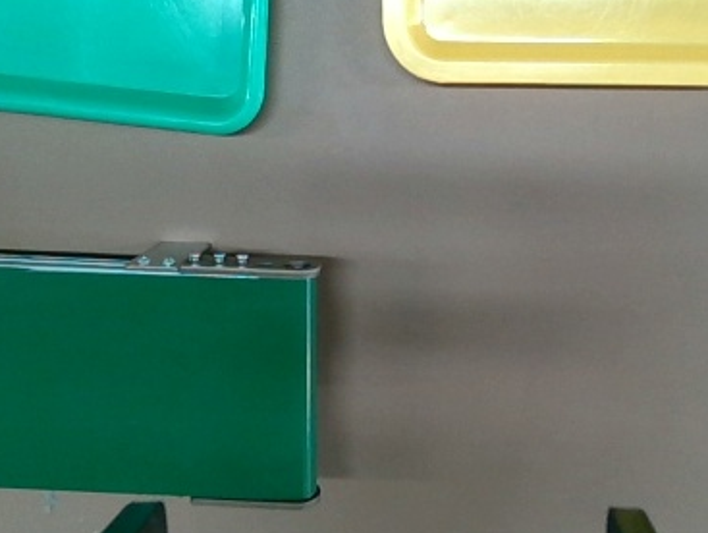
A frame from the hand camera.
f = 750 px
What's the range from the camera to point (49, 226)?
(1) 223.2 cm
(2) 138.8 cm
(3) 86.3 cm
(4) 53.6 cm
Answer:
(4) 53.6 cm
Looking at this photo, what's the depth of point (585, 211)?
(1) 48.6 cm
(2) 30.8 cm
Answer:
(1) 48.6 cm
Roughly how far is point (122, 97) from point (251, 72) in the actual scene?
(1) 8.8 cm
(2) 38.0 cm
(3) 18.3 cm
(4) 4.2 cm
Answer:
(1) 8.8 cm
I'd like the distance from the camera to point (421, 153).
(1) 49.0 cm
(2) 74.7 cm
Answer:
(1) 49.0 cm
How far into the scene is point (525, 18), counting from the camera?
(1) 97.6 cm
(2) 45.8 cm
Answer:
(2) 45.8 cm
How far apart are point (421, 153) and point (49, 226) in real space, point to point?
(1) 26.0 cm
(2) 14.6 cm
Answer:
(1) 26.0 cm
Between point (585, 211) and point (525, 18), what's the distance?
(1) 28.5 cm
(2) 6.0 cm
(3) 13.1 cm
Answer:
(3) 13.1 cm
